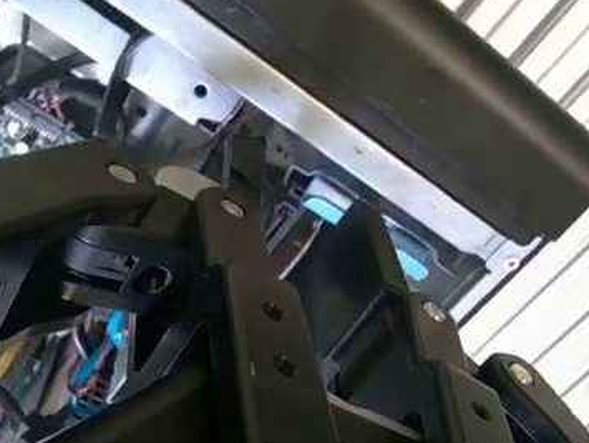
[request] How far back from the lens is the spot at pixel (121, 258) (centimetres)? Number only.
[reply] 10.2
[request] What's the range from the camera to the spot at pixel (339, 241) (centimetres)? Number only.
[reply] 14.8
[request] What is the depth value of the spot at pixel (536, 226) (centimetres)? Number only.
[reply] 19.5
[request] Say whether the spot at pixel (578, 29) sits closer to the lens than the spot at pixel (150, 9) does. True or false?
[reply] False.
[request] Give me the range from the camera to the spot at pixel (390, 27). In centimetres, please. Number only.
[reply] 16.7
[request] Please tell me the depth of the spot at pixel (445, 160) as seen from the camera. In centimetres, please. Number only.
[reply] 18.4
